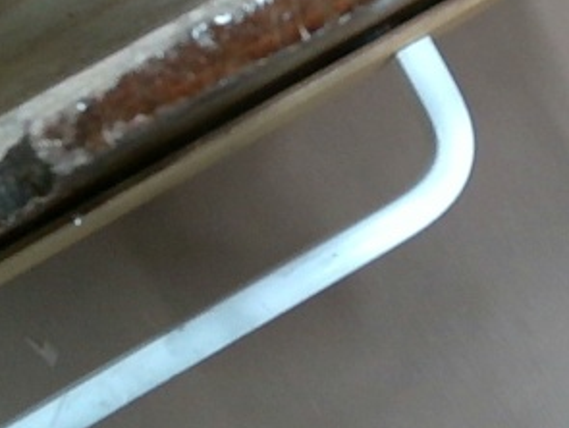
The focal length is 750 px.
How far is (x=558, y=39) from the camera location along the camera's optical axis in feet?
0.910

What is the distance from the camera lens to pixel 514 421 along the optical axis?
0.276 meters

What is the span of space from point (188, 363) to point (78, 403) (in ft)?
0.069

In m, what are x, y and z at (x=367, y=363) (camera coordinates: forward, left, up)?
(0.279, -0.031, -0.056)

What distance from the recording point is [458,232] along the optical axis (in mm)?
278

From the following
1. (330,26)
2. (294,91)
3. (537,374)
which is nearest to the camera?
(330,26)

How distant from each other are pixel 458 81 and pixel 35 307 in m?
0.177

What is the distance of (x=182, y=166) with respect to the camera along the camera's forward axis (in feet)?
0.473

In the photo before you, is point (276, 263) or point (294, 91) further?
point (276, 263)

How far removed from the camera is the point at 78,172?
0.364 feet

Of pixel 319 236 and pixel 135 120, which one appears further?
pixel 319 236

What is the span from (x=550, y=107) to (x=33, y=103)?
0.219 m

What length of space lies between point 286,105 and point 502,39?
6.56 inches

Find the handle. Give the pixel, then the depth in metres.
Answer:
(440, 133), 0.149 metres

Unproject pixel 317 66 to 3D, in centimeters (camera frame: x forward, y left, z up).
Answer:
(13.0, -0.6, 2.6)

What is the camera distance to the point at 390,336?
0.913ft

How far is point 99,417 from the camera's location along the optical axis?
146 millimetres

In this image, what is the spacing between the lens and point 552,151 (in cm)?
27.7
